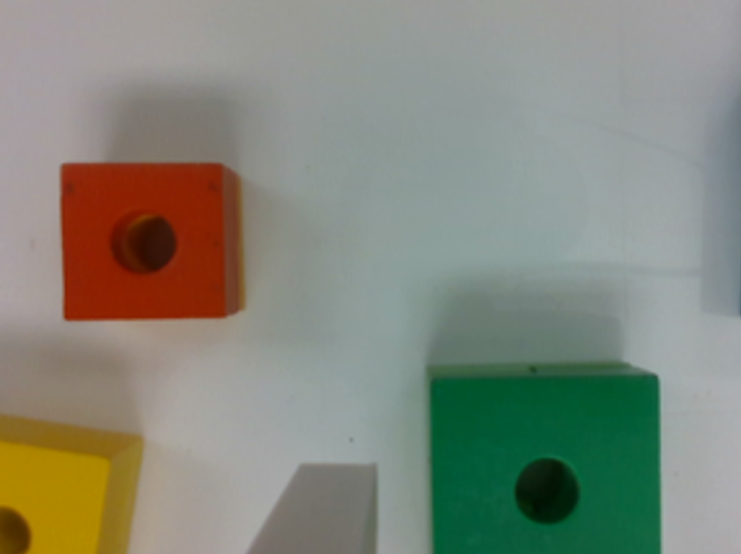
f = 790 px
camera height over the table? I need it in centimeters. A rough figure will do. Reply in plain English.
The camera is at 23 cm.
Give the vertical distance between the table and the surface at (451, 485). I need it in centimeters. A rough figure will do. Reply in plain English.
Its height is 3 cm.
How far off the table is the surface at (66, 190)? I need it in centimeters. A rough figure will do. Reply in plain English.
Its height is 3 cm.
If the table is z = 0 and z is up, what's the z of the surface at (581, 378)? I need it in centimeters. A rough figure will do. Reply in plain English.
It's 3 cm up.
